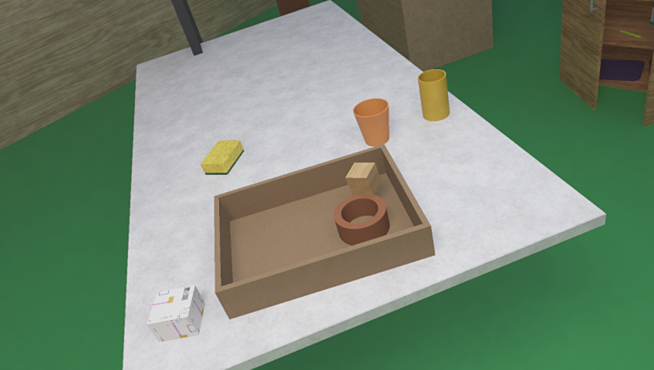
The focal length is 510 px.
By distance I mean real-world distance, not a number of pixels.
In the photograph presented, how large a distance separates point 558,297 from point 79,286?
76.12 inches

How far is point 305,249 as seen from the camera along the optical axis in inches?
41.00

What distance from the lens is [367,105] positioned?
1296mm

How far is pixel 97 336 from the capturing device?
6.499ft

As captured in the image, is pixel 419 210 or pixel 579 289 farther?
pixel 579 289

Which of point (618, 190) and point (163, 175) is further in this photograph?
point (618, 190)

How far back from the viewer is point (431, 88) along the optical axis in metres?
1.259

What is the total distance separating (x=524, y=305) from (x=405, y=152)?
76.6 cm

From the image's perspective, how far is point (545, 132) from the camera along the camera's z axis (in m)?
2.349

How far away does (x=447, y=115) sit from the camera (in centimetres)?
131.6

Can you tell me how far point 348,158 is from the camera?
114.0cm

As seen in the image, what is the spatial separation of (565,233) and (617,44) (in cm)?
187.0

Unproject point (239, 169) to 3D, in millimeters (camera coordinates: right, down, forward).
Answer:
(-232, -42, 1352)

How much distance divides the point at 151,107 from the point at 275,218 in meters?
0.919

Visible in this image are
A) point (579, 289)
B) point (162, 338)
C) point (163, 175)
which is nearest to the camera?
point (162, 338)

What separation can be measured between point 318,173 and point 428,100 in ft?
1.180

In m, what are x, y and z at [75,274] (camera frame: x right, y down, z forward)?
(-1.147, 0.406, 2.326)

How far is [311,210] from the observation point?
1136 millimetres

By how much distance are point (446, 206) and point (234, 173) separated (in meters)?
0.573

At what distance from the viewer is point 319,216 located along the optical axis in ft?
3.657

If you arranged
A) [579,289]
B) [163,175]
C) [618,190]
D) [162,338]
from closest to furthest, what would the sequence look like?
[162,338] < [163,175] < [579,289] < [618,190]

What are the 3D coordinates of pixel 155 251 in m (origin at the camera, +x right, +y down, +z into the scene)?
(-0.388, 0.151, 1.155)
